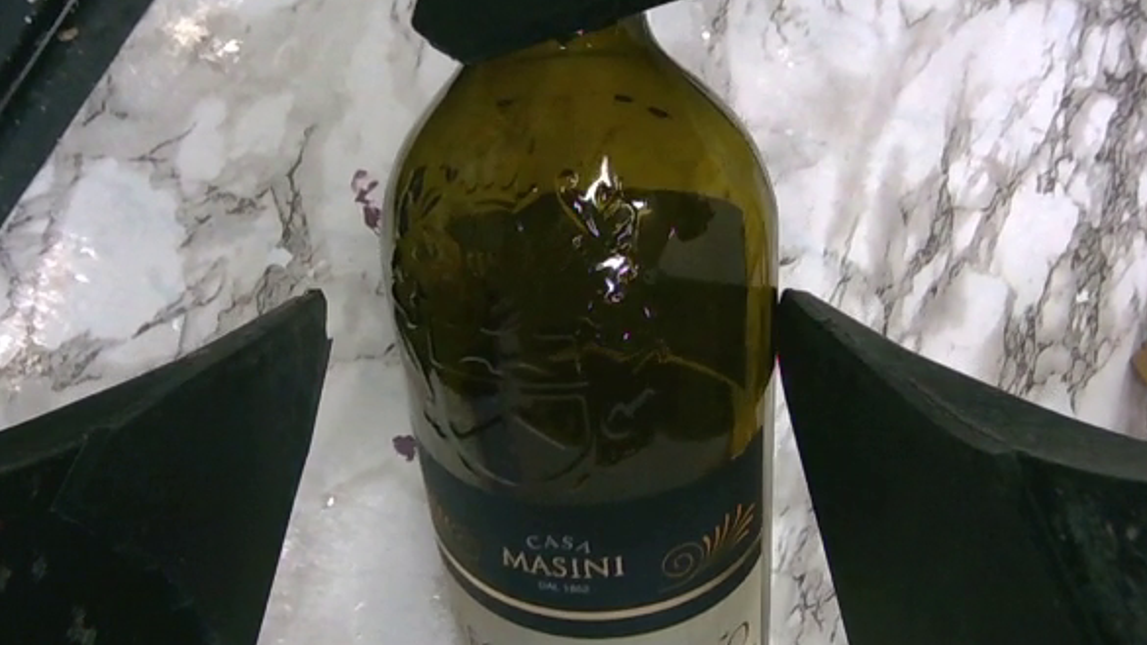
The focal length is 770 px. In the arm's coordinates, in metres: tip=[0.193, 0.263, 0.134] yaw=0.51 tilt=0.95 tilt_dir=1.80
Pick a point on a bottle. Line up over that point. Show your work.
Bottle: pixel (583, 214)
Spot straight below the gripper: (548, 312)
Error right in the image ≈ -0.006 m, ignoring height (the point only appears right of the landing spot because of the viewpoint)
Error up in the image ≈ 0.017 m
Image right, in the arm's axes = (cos(yaw), sin(yaw)) = (cos(0.51), sin(0.51)) = (0.873, 0.488)
Image up, in the arm's axes = (-sin(yaw), cos(yaw)) = (-0.488, 0.873)
Move = error right × image right + error up × image up = -0.006 × (0.873, 0.488) + 0.017 × (-0.488, 0.873) = (-0.014, 0.012) m
New position = tip + move = (0.193, 0.263) + (-0.014, 0.012) = (0.179, 0.275) m
Length of the move = √((-0.014)² + 0.012²) = 0.018 m
Already lined up (within 0.02 m)? 0.018 < 0.02, so yes
